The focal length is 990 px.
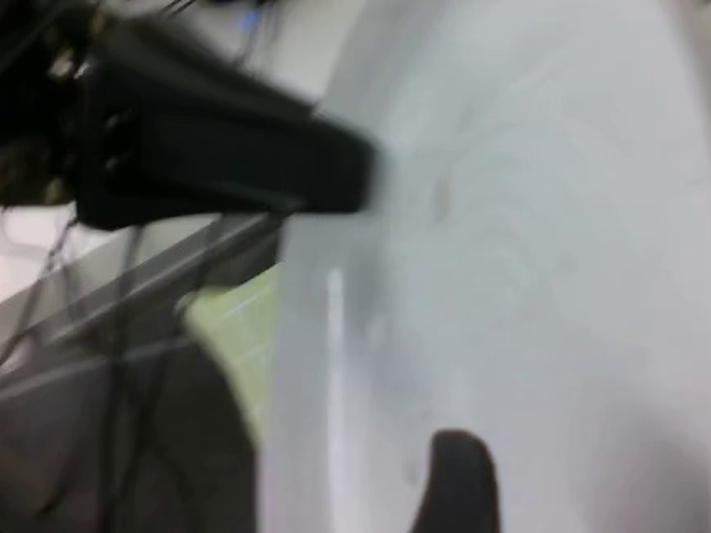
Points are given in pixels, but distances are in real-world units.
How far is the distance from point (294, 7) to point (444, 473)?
0.854 metres

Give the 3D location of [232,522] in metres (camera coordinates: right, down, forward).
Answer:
(-0.207, 0.431, 1.684)

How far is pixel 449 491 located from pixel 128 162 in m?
0.185

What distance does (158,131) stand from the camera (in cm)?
25.9

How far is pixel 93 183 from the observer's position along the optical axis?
26.3 centimetres

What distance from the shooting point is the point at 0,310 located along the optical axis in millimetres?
815

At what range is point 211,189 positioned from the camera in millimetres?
262

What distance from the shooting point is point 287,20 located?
2.964ft

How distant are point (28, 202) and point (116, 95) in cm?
3.7

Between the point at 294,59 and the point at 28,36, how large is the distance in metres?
0.606

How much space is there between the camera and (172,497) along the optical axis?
1.778 m

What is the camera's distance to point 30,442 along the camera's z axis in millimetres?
2017

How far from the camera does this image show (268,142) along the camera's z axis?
0.848 feet

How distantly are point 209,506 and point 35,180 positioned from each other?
154.0 centimetres

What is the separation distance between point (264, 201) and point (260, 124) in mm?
20

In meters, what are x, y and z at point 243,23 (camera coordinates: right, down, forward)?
(-0.106, -0.231, 0.933)

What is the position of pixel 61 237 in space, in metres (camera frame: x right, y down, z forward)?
(-0.242, -0.024, 0.813)

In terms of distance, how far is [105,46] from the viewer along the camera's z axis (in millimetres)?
260
